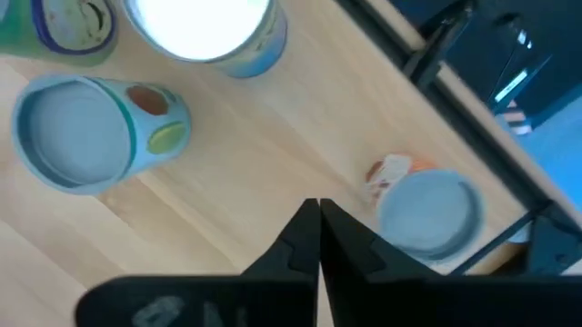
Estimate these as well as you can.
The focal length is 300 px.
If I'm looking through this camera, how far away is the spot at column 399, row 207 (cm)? 17.8 centimetres from the camera.
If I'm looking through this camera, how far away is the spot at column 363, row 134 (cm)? 22.9 centimetres from the camera.
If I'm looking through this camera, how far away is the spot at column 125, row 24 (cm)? 22.4 centimetres from the camera.
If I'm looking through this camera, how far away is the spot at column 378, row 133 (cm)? 22.8 centimetres from the camera.
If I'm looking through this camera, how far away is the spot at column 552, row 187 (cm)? 25.6 centimetres from the camera.
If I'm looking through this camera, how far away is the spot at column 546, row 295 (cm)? 3.4 centimetres from the camera.
